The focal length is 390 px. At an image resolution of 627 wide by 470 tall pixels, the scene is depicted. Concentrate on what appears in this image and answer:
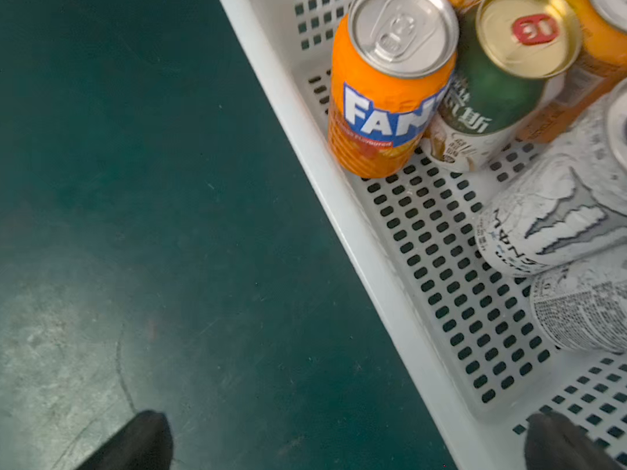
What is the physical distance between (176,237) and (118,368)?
8.7 cm

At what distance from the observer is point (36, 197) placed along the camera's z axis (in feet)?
0.966

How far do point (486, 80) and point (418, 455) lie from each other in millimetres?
218

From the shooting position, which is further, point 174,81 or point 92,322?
point 174,81

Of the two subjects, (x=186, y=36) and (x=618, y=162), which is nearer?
(x=618, y=162)

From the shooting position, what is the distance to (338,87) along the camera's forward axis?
0.703ft

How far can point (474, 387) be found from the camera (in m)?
0.262

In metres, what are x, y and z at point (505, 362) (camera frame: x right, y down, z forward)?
(0.132, 0.081, 0.263)

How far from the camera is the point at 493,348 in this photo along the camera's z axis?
267 mm

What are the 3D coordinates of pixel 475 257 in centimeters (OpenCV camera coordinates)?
(12.1, 1.5, 28.3)

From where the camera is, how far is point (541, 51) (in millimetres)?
196

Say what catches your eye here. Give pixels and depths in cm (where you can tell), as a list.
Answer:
- white perforated plastic basket (277, 54)
- dark green gold-topped can (527, 29): 19.8 cm
- orange Fanta can (386, 102): 19.7 cm

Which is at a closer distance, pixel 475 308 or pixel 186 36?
pixel 475 308

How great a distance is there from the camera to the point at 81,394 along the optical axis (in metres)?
0.263

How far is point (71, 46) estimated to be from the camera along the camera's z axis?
0.328 metres

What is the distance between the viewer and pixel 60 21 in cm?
33.4

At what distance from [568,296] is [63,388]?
319 millimetres

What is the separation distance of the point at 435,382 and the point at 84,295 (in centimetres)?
23.6
